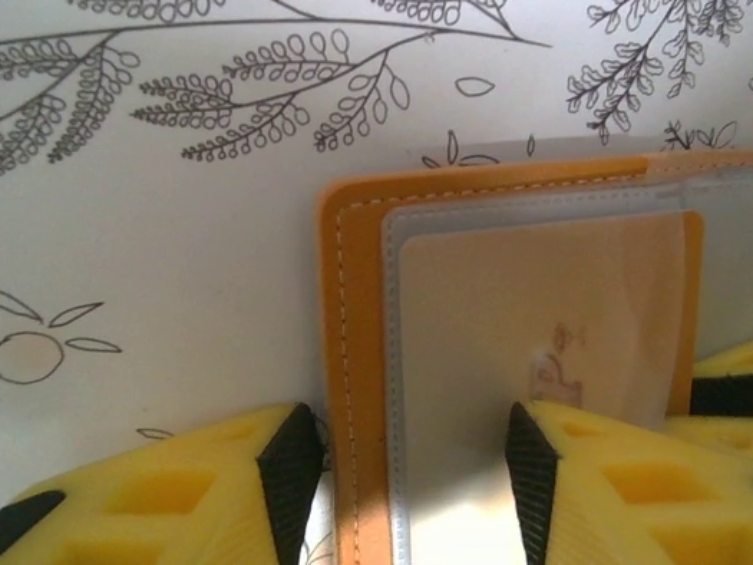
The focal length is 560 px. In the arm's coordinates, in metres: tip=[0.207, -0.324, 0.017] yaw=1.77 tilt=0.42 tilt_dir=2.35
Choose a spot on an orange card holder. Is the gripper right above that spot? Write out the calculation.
Orange card holder: at (354, 307)
Going straight down, the gripper lands at: (411, 426)
Gap right in the picture ≈ -0.009 m
Gap up in the picture ≈ 0.022 m
Picture right, in the arm's axes = (cos(yaw), sin(yaw)) = (cos(1.77), sin(1.77)) = (-0.198, 0.980)
Picture up, in the arm's axes = (-sin(yaw), cos(yaw)) = (-0.980, -0.198)
Move = gap right * picture right + gap up * picture up = -0.009 * (-0.198, 0.980) + 0.022 * (-0.980, -0.198) = (-0.020, -0.013) m
New position = tip + move = (0.207, -0.324) + (-0.020, -0.013) = (0.187, -0.337) m
Length of the move = sqrt((-0.020)^2 + (-0.013)^2) = 0.024 m
Lined up (within 0.02 m)? 0.024 >= 0.02, so no
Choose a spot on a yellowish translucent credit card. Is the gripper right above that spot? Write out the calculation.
Yellowish translucent credit card: at (552, 307)
Going straight down, the gripper lands at: (411, 426)
Gap right in the picture ≈ 0.025 m
Gap up in the picture ≈ 0.017 m
Picture right, in the arm's axes = (cos(yaw), sin(yaw)) = (cos(1.77), sin(1.77)) = (-0.198, 0.980)
Picture up, in the arm's axes = (-sin(yaw), cos(yaw)) = (-0.980, -0.198)
Move = gap right * picture right + gap up * picture up = 0.025 * (-0.198, 0.980) + 0.017 * (-0.980, -0.198) = (-0.022, 0.021) m
New position = tip + move = (0.207, -0.324) + (-0.022, 0.021) = (0.185, -0.303) m
Length of the move = sqrt((-0.022)^2 + 0.021^2) = 0.030 m
Lined up (within 0.02 m)? 0.030 >= 0.02, so no
